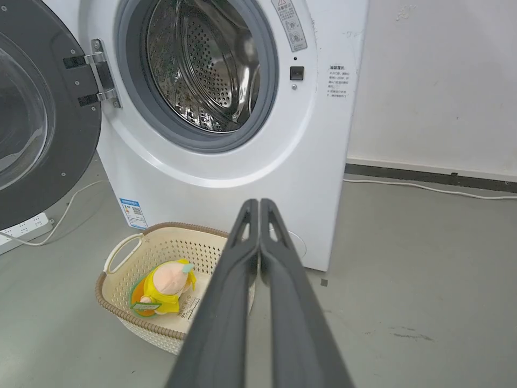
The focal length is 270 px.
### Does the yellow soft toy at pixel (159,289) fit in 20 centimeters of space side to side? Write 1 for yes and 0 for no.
1

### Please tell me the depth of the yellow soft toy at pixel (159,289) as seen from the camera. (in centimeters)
The yellow soft toy at pixel (159,289) sits about 51.9 centimeters away.

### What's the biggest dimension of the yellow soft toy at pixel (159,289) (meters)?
0.145 meters end to end.

